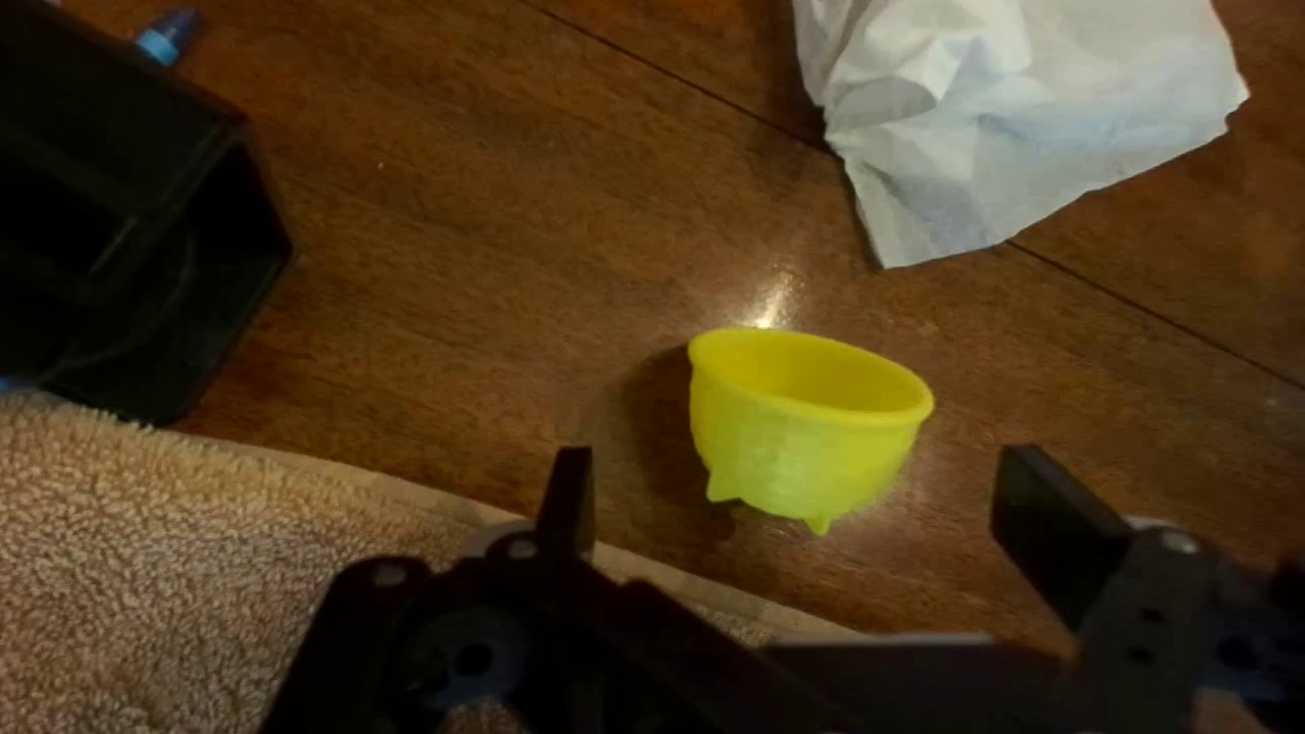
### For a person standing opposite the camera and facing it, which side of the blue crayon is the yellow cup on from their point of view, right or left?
left

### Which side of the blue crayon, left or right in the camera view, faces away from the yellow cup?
left

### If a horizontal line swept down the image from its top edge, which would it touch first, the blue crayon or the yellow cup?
the blue crayon

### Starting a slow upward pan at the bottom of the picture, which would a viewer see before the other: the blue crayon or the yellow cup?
the yellow cup

